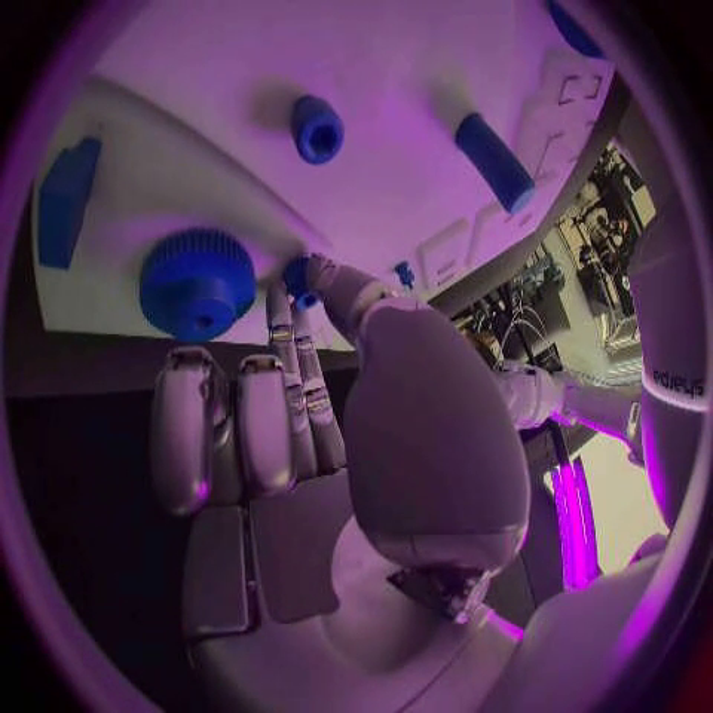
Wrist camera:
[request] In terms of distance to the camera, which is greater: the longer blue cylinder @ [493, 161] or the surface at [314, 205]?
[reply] The surface at [314, 205].
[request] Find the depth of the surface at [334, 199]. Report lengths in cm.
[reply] ~8.3 centimeters.
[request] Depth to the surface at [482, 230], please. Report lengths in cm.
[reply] ~16.7 centimeters.
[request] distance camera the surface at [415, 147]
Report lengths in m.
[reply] ~0.070 meters.
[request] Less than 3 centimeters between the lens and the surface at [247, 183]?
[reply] No.
